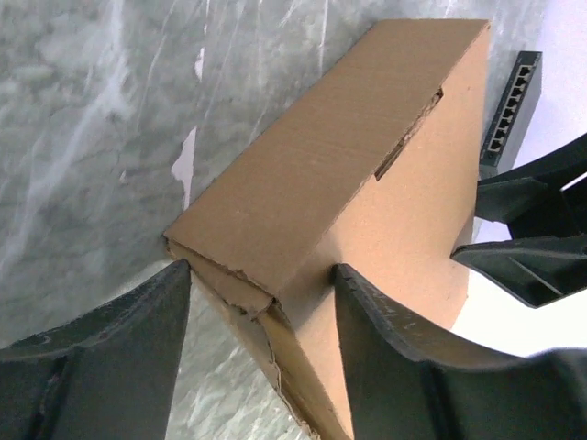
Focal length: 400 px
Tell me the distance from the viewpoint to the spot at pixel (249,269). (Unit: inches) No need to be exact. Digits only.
5
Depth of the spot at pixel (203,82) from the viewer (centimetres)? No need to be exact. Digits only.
15
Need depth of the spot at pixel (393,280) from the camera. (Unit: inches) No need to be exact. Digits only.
8
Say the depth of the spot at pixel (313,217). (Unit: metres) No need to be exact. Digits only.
0.14
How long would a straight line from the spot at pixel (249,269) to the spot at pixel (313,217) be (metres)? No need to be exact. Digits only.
0.03
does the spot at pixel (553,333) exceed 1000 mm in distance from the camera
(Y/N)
N.
